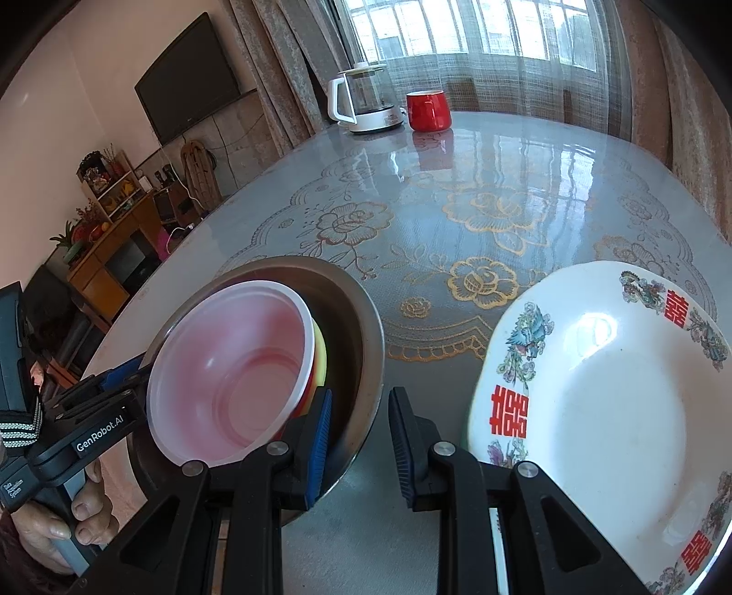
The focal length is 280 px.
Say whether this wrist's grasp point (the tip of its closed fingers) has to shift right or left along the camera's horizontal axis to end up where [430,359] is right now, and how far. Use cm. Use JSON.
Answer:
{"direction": "right", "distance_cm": 4.2}

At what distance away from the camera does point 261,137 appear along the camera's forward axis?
3.974ft

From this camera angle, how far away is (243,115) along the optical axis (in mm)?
1118

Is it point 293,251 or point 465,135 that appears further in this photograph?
point 465,135

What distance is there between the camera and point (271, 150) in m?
1.261

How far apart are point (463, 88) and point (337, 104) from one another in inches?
23.68

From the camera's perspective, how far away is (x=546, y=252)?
7.92 inches

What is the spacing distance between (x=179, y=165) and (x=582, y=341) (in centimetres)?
233.6

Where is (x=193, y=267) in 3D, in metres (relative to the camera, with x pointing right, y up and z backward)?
(-0.233, 0.073, -0.339)

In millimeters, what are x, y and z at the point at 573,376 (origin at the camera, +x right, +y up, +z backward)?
(112, -30, -115)

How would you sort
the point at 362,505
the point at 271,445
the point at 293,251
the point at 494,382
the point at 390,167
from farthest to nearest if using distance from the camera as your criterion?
the point at 390,167, the point at 293,251, the point at 362,505, the point at 494,382, the point at 271,445

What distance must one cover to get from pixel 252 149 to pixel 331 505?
168.1 centimetres

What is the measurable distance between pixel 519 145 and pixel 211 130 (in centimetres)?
169.0

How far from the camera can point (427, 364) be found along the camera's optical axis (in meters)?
0.169

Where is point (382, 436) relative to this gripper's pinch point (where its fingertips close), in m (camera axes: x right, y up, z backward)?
(0.011, -0.029, -0.018)

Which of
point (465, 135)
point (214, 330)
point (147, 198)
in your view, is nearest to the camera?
point (214, 330)

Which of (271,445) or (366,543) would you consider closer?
(271,445)

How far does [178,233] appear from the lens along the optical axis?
1611 mm

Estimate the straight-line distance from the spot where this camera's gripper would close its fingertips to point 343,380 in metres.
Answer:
0.013

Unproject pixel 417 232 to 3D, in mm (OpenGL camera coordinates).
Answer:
(54, 82, -255)

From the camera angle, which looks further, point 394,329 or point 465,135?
point 465,135

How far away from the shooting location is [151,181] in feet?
5.881

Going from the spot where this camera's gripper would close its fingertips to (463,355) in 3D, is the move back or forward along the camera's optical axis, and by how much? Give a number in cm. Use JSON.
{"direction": "forward", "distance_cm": 3.7}

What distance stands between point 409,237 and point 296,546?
0.848ft

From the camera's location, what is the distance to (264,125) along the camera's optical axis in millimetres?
1140

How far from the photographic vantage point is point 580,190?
0.251 m

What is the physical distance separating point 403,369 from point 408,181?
0.269 metres
